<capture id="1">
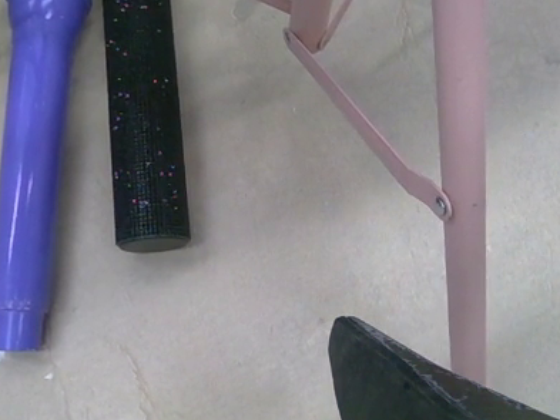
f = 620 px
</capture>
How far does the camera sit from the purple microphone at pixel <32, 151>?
31.0 centimetres

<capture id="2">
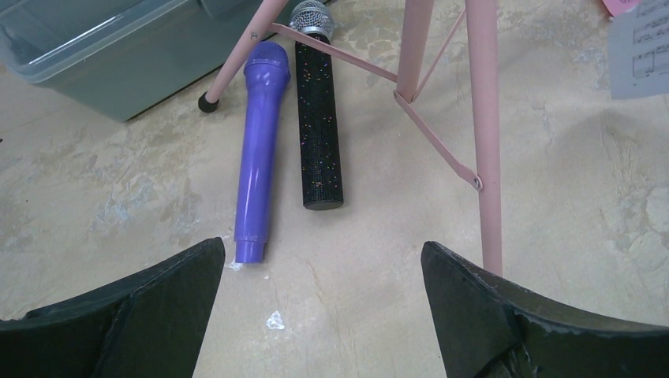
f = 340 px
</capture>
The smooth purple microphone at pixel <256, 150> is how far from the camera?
33.7 centimetres

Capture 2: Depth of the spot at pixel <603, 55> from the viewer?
36.6 centimetres

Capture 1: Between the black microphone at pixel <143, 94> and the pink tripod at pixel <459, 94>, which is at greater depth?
the black microphone

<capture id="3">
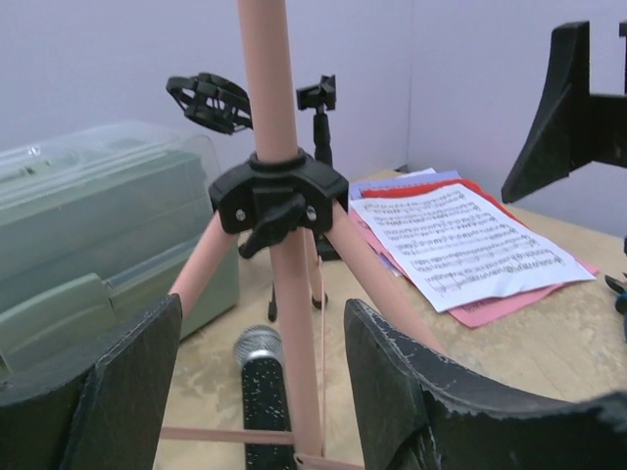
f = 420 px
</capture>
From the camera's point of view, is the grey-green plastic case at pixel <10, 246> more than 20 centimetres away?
yes

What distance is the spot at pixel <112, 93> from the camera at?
52.7 centimetres

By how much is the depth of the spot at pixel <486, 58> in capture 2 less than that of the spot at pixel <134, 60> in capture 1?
15.3 centimetres

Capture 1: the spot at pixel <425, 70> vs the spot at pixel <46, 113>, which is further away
the spot at pixel <425, 70>

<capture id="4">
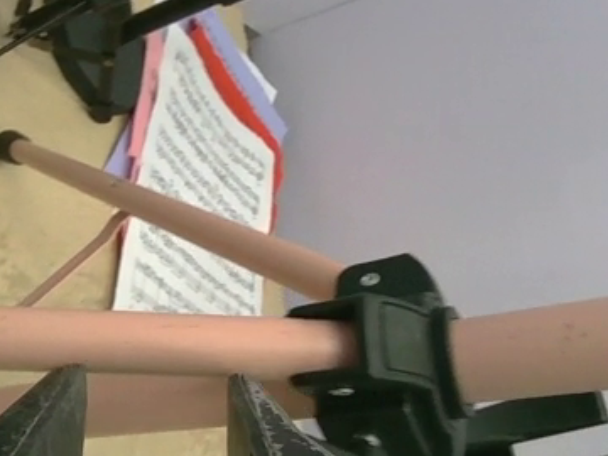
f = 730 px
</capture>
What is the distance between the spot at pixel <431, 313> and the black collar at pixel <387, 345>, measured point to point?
1.7 centimetres

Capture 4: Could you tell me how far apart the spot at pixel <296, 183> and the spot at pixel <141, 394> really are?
69.2 centimetres

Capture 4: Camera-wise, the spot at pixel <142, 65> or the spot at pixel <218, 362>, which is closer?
the spot at pixel <218, 362>

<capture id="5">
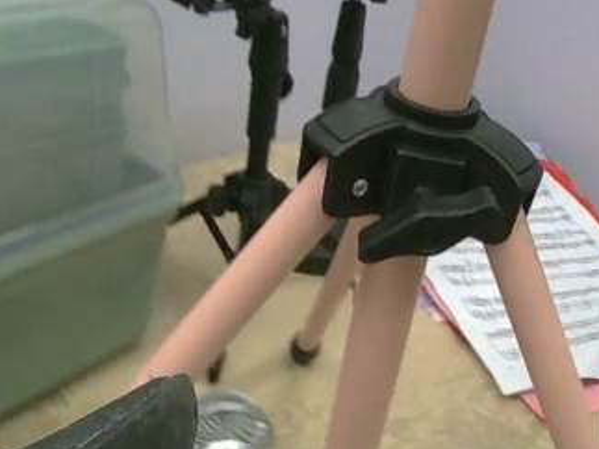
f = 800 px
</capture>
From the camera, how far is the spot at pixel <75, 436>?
11.6 centimetres

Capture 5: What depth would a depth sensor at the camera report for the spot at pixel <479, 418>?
49.8 centimetres

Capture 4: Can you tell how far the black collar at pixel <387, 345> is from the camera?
15.2 centimetres

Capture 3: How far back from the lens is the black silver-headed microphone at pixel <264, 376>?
37.1 centimetres

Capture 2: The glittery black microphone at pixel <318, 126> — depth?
33.5 centimetres

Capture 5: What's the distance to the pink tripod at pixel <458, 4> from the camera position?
18.9 centimetres

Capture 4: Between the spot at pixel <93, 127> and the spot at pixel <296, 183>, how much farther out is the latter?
33.1 centimetres

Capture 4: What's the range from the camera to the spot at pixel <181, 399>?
16.2 centimetres

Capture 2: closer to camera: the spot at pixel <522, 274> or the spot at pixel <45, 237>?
the spot at pixel <522, 274>

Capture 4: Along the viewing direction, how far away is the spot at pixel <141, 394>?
16.3 centimetres

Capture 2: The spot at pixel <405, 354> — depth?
30.1 centimetres

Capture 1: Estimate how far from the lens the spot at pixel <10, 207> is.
30.0 centimetres

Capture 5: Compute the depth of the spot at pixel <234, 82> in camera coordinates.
73.6 centimetres

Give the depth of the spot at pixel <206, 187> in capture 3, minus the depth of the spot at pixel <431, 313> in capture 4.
28.3 centimetres

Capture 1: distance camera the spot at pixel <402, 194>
34.8 centimetres

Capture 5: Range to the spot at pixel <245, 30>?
48.8 centimetres

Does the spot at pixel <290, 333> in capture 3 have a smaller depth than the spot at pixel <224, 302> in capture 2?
yes

